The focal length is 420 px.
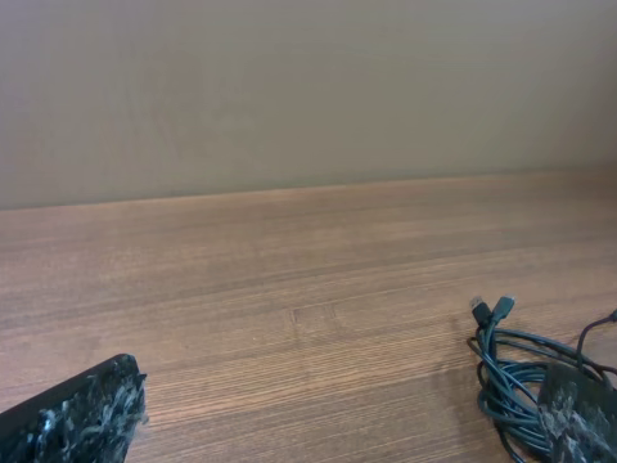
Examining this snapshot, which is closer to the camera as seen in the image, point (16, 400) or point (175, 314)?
point (16, 400)

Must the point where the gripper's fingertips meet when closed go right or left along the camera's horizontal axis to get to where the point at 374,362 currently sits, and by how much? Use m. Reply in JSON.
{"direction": "right", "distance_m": 0.045}

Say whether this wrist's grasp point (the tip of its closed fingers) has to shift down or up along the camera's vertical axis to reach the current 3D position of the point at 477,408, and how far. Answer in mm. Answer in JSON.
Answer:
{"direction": "down", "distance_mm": 93}

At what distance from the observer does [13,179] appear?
1.844 feet

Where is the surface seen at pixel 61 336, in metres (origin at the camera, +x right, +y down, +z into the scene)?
(-0.203, 0.087, 0.361)

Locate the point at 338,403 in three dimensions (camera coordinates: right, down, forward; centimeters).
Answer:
(2.2, 12.3, 29.7)

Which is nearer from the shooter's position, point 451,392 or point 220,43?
point 451,392

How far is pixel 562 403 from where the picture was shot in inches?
3.23

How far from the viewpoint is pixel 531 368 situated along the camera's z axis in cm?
31.3

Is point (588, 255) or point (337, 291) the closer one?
point (337, 291)

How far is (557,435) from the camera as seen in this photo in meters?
0.084

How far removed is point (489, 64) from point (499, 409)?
53.4 centimetres

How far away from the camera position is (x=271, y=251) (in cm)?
47.7

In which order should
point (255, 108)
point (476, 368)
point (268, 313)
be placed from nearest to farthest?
point (476, 368) < point (268, 313) < point (255, 108)

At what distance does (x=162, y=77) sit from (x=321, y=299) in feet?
1.149

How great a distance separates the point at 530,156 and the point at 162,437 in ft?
2.341

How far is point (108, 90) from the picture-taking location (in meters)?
0.533

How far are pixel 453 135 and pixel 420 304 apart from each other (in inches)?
14.81

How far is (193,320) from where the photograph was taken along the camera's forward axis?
1.232ft

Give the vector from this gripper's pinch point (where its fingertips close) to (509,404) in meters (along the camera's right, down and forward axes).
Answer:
(0.127, 0.082, 0.172)

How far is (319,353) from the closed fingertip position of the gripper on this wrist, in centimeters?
25.4

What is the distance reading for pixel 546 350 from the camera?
13.20 inches

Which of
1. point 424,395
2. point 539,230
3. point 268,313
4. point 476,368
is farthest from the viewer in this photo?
point 539,230

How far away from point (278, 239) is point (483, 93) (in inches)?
16.22

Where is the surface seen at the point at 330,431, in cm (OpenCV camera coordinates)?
(1.5, 13.4, 27.8)

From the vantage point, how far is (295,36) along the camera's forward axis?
544 mm

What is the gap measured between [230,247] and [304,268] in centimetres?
9.4
